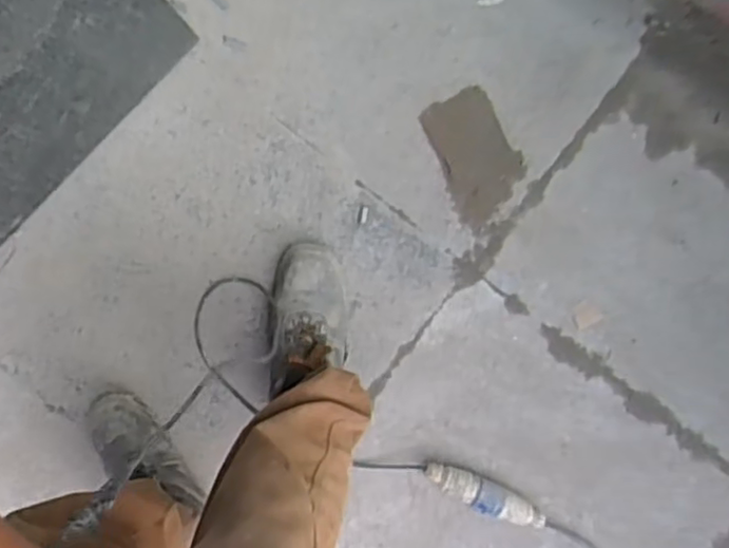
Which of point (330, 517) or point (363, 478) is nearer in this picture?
point (330, 517)

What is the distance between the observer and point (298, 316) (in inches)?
40.83

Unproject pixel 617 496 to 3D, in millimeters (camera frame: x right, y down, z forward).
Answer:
(398, 353, 1151)

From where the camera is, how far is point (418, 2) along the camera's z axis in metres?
1.061

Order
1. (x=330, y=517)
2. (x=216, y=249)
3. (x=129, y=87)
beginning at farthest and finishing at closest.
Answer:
(x=216, y=249) → (x=129, y=87) → (x=330, y=517)

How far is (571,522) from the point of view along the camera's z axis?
3.781ft

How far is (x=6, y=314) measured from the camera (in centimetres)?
107.7

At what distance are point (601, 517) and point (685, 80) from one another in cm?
68.7

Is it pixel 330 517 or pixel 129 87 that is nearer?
pixel 330 517

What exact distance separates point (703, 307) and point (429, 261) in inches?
16.56

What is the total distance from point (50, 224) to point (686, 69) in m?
1.001

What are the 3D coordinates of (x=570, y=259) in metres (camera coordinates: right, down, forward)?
(0.316, -0.023, 1.122)

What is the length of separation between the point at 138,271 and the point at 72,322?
13.6cm

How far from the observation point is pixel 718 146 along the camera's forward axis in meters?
1.122

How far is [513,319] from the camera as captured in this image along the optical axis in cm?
112.8

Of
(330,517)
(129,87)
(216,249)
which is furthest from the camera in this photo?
(216,249)

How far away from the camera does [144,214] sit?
1.078m

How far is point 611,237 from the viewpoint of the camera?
3.673ft

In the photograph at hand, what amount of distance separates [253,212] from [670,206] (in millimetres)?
642

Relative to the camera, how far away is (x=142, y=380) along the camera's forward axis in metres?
1.103

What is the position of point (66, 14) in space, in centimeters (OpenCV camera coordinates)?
(-33.7, -29.4, 76.5)

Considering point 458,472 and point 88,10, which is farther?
point 458,472

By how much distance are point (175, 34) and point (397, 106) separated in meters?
0.345
